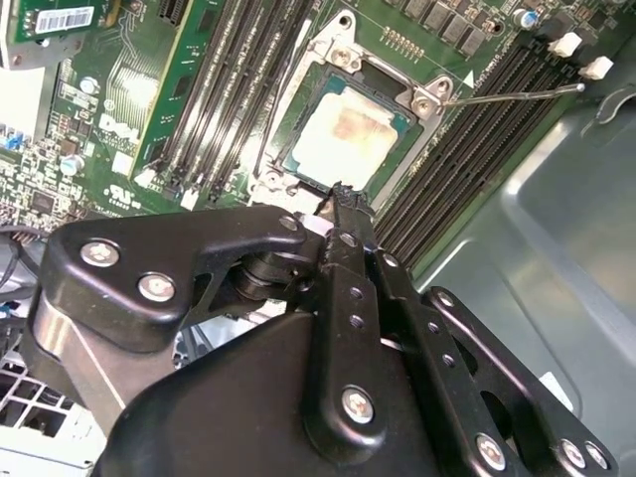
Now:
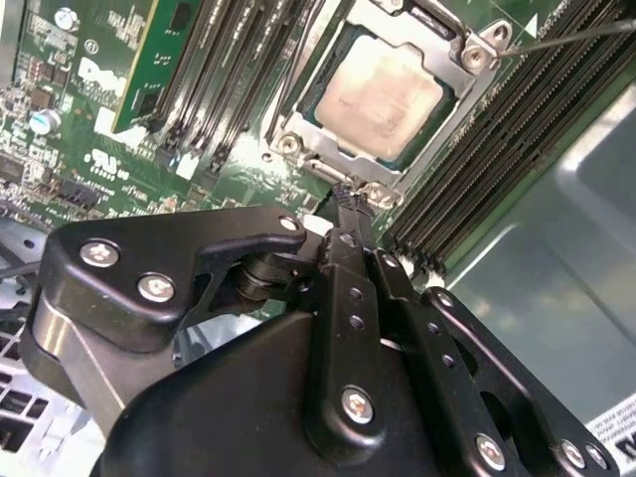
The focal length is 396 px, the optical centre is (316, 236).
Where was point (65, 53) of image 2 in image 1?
[88, 110]
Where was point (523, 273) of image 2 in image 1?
[473, 281]
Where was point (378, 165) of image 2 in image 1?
hidden
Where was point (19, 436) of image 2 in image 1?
[54, 424]
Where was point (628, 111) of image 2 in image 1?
[557, 144]
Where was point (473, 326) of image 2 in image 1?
on the gripper
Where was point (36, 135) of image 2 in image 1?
[64, 175]
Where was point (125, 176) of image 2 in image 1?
[138, 206]
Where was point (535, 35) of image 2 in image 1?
[472, 86]
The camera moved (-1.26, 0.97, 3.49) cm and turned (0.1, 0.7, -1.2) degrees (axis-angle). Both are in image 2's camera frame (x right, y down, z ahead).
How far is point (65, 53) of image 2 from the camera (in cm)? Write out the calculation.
Match in image 1: (88, 110)
Lens distortion: small
Corrected for the turn = (88, 110) rotated by (-0.1, -0.7, 1.2) degrees = (84, 105)
Parallax in y = 105 − 53 = 52 px
Pixels from centre = 105 − 236 = -131 px
Depth = (focal length × move down − pixels from centre × move ahead) ÷ parallax = (396 × 0.97 − (-131) × 3.49) ÷ 52 = (384.12 − (-457.19)) ÷ 52 = 841.31 ÷ 52 = 16.2 cm
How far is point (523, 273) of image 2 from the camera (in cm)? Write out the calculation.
Match in image 1: (473, 281)
Lens distortion: small
Corrected for the turn = (473, 281) rotated by (-0.1, -0.7, 1.2) degrees = (466, 285)
Parallax in x = 466 − 523 = -57 px
Pixels from centre = 466 − 316 = 150 px
Depth = (focal length × move right − pixels from centre × move ahead) ÷ parallax = (396 × (-1.26) − 150 × 3.49) ÷ (-57) = (-498.96 − 523.5) ÷ (-57) = -1022.46 ÷ (-57) = 17.9 cm
